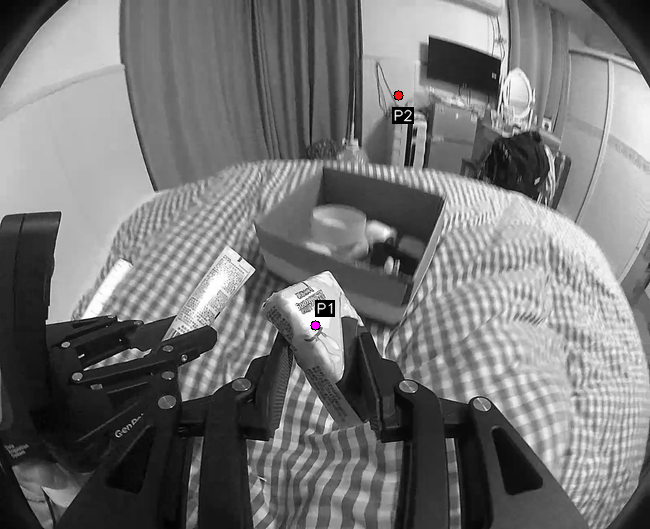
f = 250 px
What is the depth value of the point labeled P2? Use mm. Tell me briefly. 1716 mm, roughly.
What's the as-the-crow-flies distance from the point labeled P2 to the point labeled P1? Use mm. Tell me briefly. About 2336 mm apart.
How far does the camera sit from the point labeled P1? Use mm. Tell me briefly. I'd estimate 101 mm.
